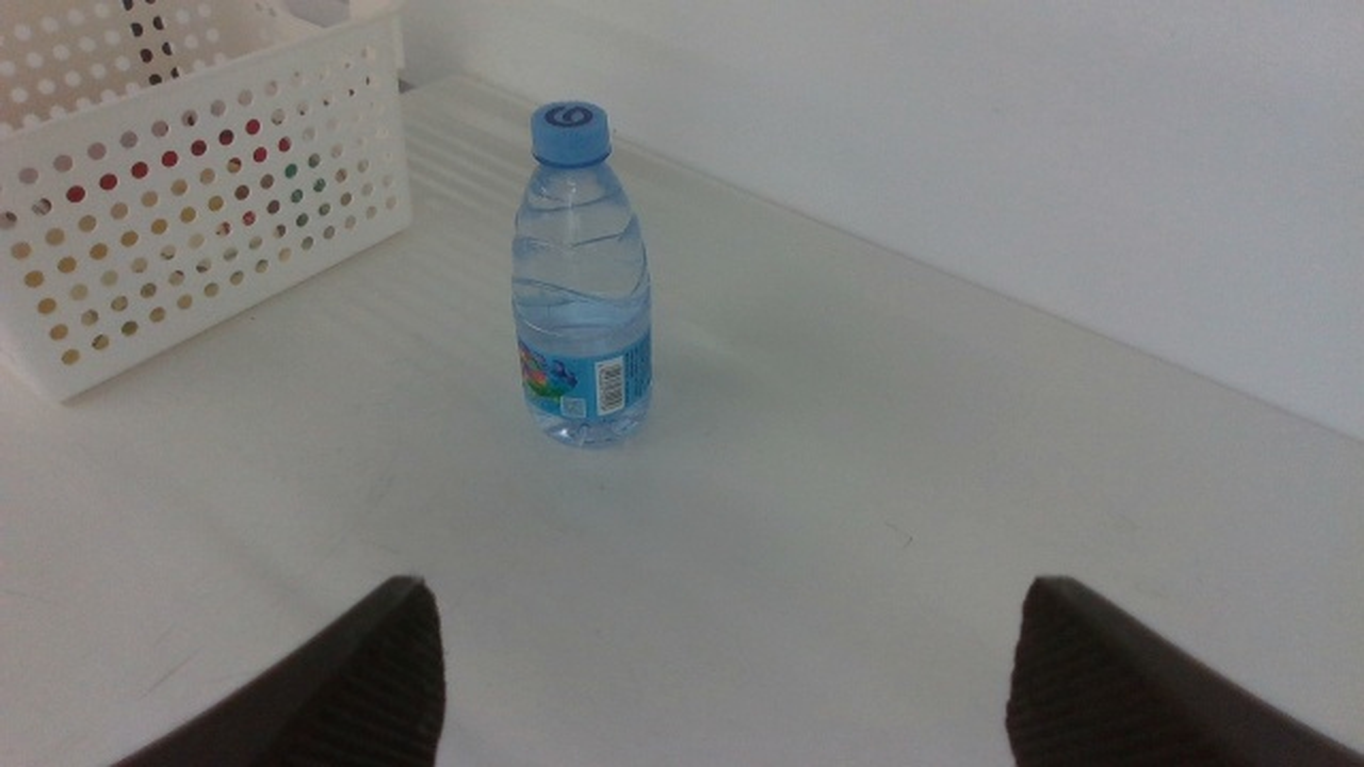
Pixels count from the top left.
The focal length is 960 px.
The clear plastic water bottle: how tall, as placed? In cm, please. It stands 17.3 cm high.
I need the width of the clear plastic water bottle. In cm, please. Close to 6.0 cm.
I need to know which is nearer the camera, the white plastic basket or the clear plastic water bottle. The nearer one is the clear plastic water bottle.
